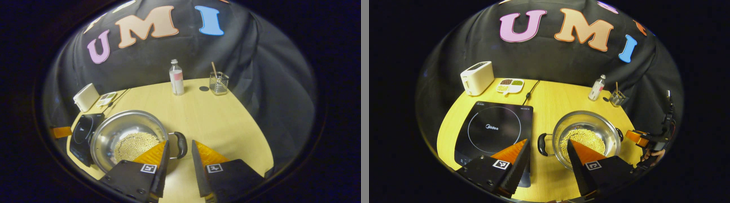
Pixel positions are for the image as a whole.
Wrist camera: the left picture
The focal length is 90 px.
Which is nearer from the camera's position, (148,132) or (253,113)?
(148,132)

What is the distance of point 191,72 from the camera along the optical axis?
1.797 feet

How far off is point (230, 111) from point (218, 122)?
0.08 m

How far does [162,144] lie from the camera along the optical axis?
0.416 ft

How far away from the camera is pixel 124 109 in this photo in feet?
1.35

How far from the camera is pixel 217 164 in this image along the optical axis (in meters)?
0.07

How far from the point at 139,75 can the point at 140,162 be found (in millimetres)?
594

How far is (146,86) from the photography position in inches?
23.16

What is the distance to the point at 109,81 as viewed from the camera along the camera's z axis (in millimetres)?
522

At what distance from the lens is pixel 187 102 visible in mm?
403

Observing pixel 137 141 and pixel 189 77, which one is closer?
pixel 137 141

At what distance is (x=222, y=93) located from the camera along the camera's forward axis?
40.6 centimetres

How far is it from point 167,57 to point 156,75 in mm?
156

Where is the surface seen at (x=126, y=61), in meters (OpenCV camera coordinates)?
(-0.352, -0.312, 0.443)

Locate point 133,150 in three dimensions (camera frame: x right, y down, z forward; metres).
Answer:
(-0.158, 0.174, 0.232)

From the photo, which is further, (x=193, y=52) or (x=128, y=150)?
(x=193, y=52)

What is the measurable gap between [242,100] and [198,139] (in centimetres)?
61.9
